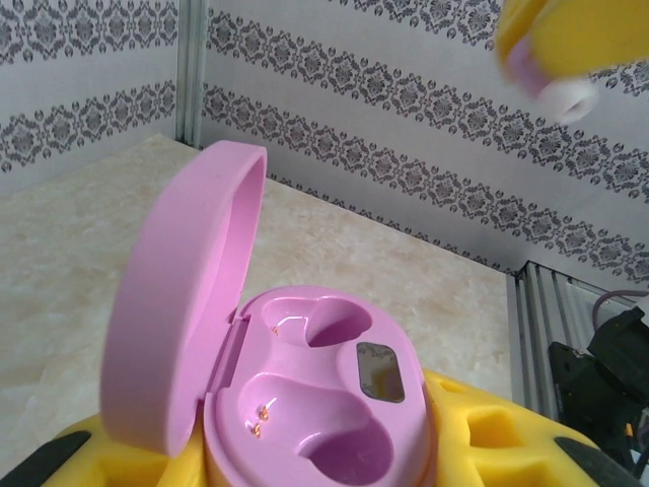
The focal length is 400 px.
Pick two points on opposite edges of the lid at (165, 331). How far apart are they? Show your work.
Actual span ≈ 4.9 cm
Edge pixels: (126, 442), (233, 142)
Span in pixels = √((233 - 126)² + (442 - 142)²) = 319 px
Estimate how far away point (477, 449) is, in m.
0.058
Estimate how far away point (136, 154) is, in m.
0.712
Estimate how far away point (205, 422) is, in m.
0.061
